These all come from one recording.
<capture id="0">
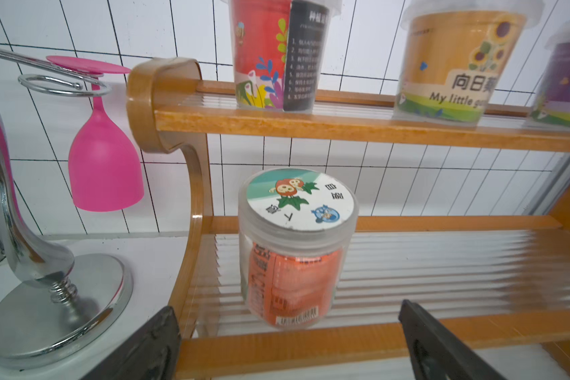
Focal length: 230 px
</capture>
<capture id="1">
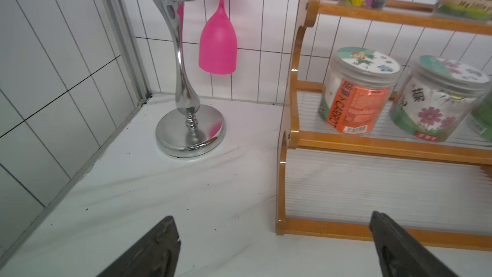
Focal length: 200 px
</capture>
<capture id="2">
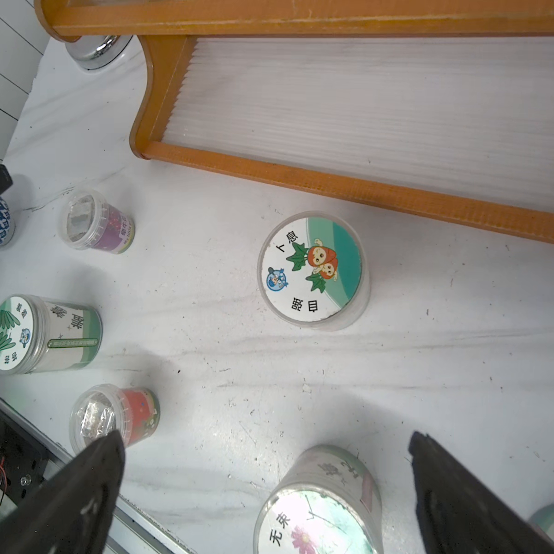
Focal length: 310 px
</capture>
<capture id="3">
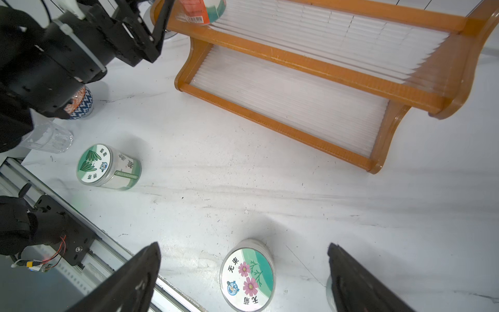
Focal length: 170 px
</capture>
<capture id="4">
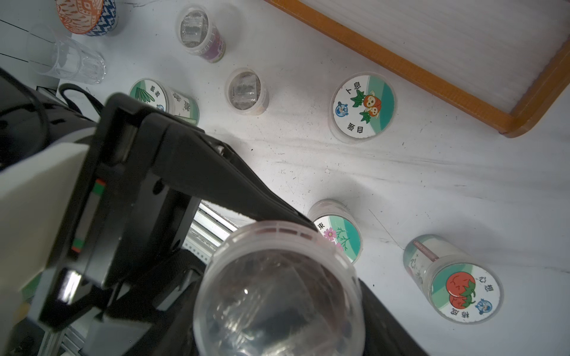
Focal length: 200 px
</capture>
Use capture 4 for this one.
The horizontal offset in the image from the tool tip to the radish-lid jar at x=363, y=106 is 11.1 centimeters to the right.
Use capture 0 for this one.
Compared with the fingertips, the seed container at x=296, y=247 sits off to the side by 0.7 centimeters to the right.
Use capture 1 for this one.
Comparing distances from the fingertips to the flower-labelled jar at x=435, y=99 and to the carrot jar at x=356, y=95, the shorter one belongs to the carrot jar.
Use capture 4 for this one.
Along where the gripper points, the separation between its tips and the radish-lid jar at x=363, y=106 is 21.1 centimeters.
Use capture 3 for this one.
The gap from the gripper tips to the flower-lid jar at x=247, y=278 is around 19.4 centimeters.
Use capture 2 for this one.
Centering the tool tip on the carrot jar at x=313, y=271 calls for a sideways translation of 3.5 centimeters to the right.
